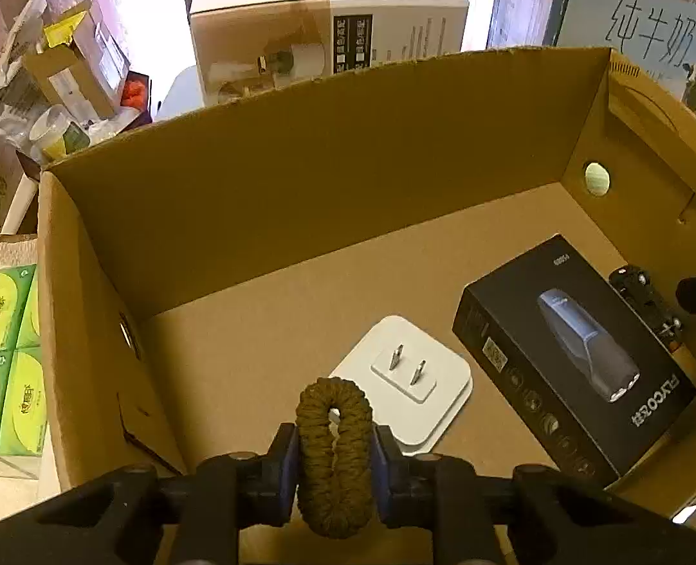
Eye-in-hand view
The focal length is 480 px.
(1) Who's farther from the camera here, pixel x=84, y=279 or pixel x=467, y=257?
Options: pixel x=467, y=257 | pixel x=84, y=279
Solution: pixel x=467, y=257
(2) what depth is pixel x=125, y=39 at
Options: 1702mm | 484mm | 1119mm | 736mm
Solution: 1119mm
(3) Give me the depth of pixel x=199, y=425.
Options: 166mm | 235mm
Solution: 235mm
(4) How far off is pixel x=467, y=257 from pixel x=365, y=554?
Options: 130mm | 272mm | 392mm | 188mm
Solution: 188mm
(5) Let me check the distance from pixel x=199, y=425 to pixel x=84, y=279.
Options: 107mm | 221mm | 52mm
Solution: 107mm
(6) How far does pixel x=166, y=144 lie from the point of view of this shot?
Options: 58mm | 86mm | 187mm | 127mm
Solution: 187mm
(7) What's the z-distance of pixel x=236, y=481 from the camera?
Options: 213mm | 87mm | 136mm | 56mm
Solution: 87mm
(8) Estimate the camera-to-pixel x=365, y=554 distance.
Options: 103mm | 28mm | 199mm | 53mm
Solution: 199mm
